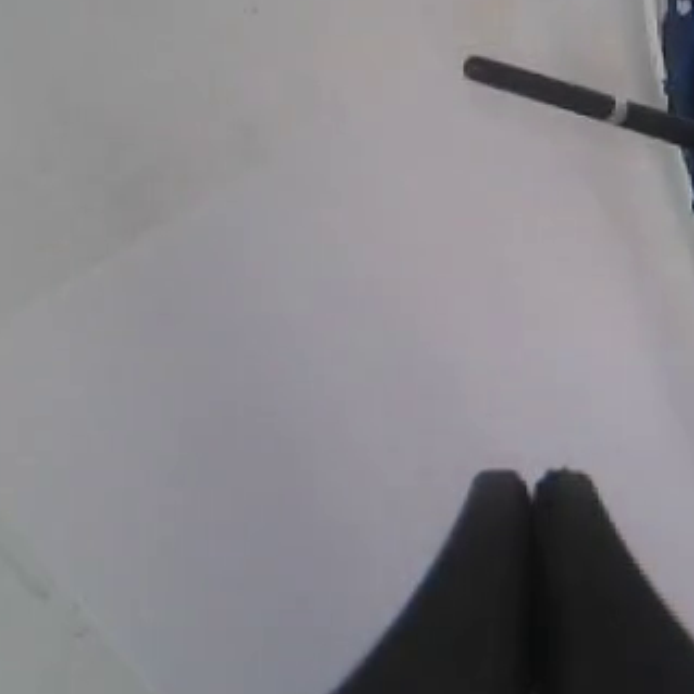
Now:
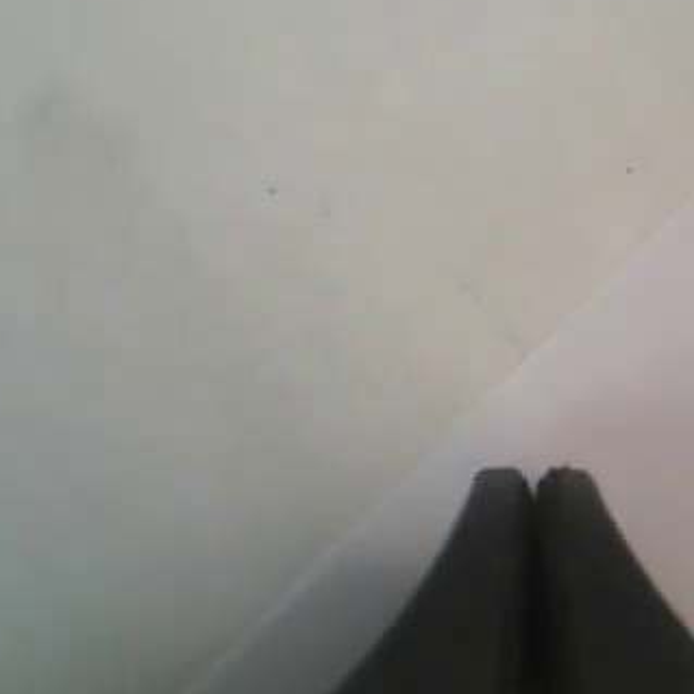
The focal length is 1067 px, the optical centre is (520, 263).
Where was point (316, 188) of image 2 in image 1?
[35, 146]
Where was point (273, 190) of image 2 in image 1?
[11, 147]
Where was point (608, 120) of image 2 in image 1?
[231, 110]
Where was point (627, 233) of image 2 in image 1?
[226, 173]
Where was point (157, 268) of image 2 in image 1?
out of view
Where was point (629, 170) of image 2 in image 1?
[238, 139]
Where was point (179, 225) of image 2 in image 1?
out of view
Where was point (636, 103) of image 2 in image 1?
[255, 99]
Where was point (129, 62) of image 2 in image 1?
out of view
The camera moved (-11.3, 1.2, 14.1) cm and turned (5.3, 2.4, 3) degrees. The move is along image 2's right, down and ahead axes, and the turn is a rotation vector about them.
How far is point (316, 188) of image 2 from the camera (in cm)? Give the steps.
In image 1: (35, 146)
Lens distortion: small
Without the rotation = (35, 146) rotated by (-5.3, -2.4, -3) degrees = (-21, 271)
Disparity in x = -21 - 316 = -337 px
Pixels from centre = -21 - 520 = -541 px
Depth = (focal length * move right - pixels from centre * move ahead) / disparity = (1067 * (-11.3) - (-541) * 14.1) / (-337) = (-12057.1 - (-7628.1)) / (-337) = -4429 / (-337) = 13.1 cm
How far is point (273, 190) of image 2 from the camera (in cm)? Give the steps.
In image 1: (11, 147)
Lens distortion: small
Without the rotation = (11, 147) rotated by (-5.3, -2.4, -3) degrees = (-45, 273)
Disparity in x = -45 - 273 = -318 px
Pixels from centre = -45 - 520 = -565 px
Depth = (focal length * move right - pixels from centre * move ahead) / disparity = (1067 * (-11.3) - (-565) * 14.1) / (-318) = (-12057.1 - (-7966.5)) / (-318) = -4090.6 / (-318) = 12.9 cm
